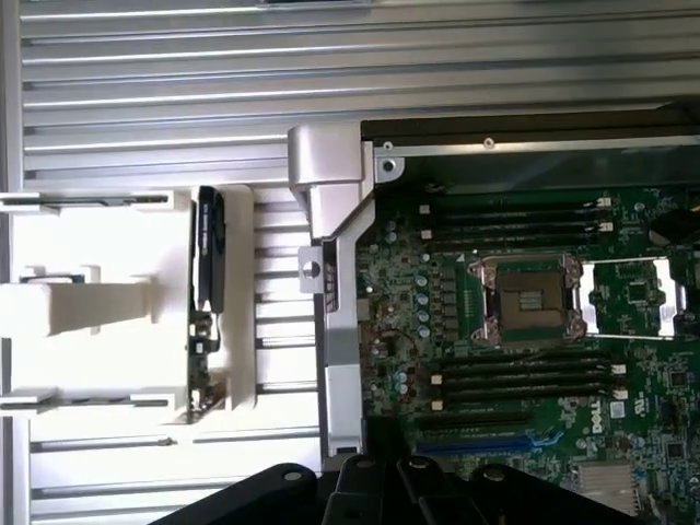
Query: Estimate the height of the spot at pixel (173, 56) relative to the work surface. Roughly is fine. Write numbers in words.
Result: zero centimetres
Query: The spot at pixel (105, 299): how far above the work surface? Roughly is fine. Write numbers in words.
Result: nine centimetres
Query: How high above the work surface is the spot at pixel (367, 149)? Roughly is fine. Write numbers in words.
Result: seventeen centimetres
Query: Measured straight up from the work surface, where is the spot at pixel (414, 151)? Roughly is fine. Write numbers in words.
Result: seventeen centimetres
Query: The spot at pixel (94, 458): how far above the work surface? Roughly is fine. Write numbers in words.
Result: zero centimetres
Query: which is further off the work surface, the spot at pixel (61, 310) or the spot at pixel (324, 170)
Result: the spot at pixel (324, 170)
